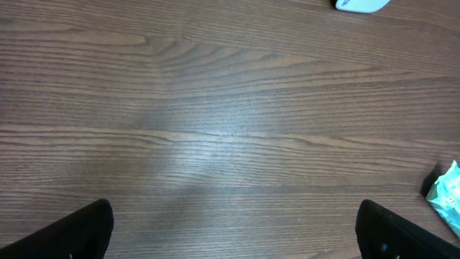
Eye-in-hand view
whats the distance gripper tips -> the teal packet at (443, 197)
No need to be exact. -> 43 centimetres.
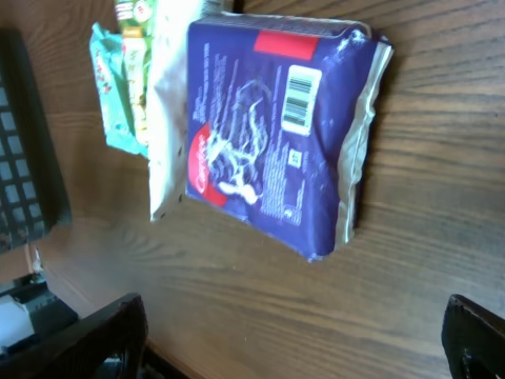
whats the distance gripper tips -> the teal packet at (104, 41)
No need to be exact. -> 35 centimetres.
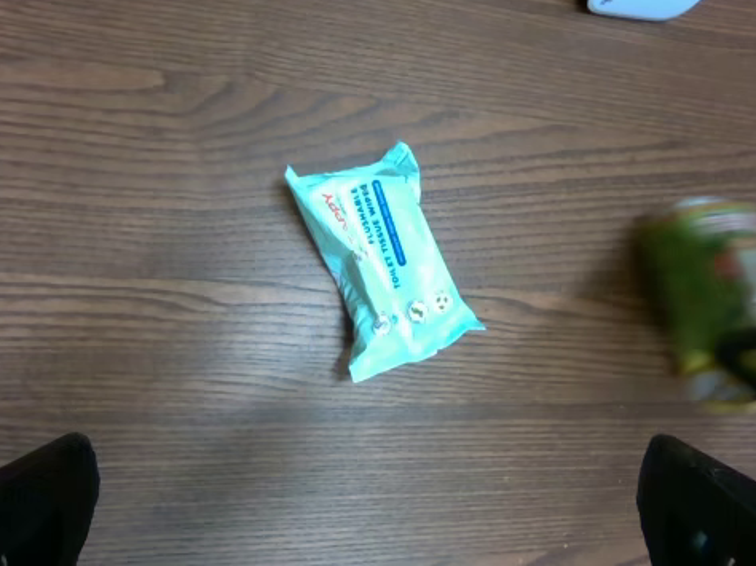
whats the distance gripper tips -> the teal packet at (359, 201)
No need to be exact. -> 21 centimetres.
